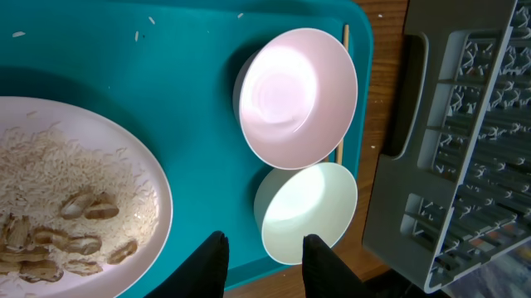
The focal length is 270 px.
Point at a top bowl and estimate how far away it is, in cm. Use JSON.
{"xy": [295, 87], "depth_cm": 26.9}
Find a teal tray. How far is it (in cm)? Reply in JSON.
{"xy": [153, 82], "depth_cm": 21.5}
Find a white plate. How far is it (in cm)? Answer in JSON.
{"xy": [100, 135], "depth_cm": 20.4}
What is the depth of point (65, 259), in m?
0.217
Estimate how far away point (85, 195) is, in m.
0.206
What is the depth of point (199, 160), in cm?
25.3
